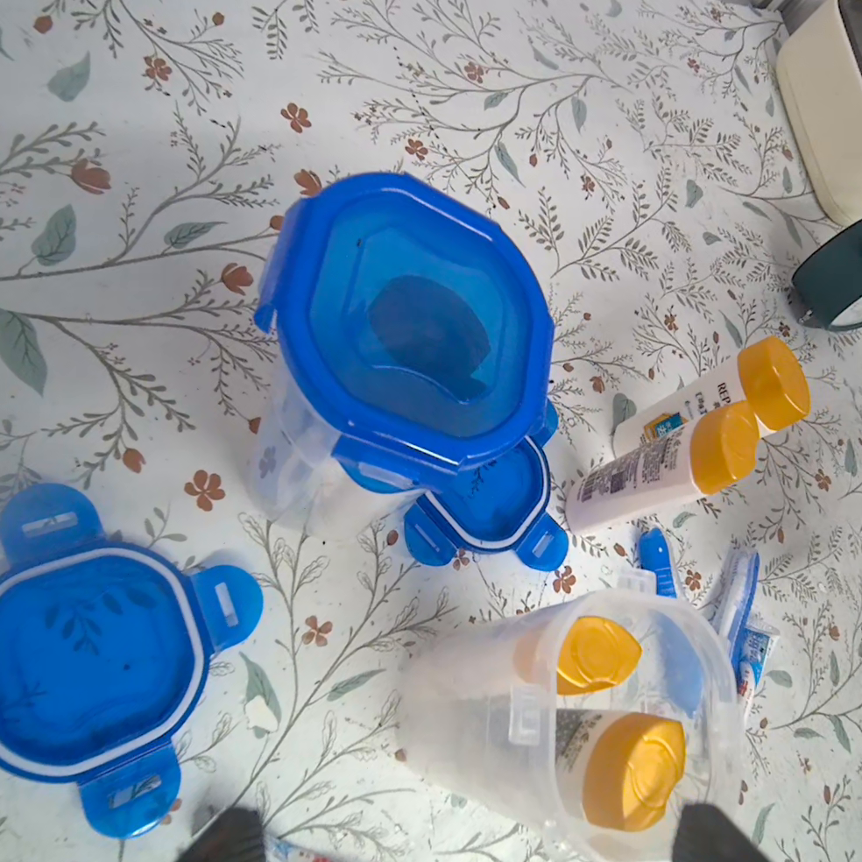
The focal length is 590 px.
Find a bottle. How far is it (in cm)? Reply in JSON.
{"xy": [703, 456], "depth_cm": 26.3}
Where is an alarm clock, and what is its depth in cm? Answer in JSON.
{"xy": [855, 278], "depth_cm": 48.4}
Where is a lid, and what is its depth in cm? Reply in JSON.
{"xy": [406, 307], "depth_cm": 17.8}
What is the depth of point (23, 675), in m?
0.219
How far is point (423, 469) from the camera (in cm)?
16.6
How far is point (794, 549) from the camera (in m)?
0.437
